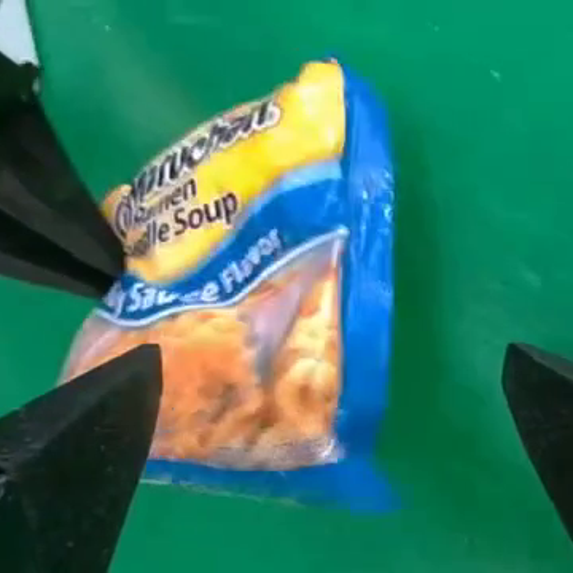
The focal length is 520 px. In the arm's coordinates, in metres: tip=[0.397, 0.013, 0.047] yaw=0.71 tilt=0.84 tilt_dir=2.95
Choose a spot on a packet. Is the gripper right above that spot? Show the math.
Packet: pixel (253, 319)
Spot straight below the gripper: (376, 379)
Offset right in the image ≈ -0.030 m
Offset up in the image ≈ 0.015 m
Image right, in the arm's axes = (cos(yaw), sin(yaw)) = (cos(0.71), sin(0.71)) = (0.758, 0.652)
Image up, in the arm's axes = (-sin(yaw), cos(yaw)) = (-0.652, 0.758)
Move = offset right × image right + offset up × image up = -0.030 × (0.758, 0.652) + 0.015 × (-0.652, 0.758) = (-0.033, -0.008) m
Target = tip + move = (0.397, 0.013) + (-0.033, -0.008) = (0.364, 0.005) m
Distance to move = √((-0.033)² + (-0.008)²) = 0.034 m
Lined up (within 0.02 m)? 0.034 ≥ 0.02, so no
